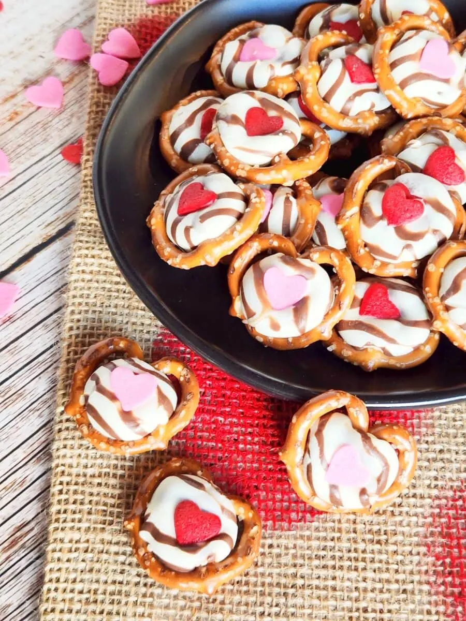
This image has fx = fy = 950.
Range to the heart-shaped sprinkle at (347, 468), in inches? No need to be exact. It's 12 in away.
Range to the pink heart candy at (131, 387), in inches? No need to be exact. It's 12 in away.
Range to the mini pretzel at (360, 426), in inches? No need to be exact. It's 12 in away.
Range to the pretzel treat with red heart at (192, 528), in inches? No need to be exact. It's 11 in away.
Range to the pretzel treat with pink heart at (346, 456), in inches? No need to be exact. It's 12 in away.
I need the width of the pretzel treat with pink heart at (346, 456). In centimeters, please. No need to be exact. Close to 4 cm.
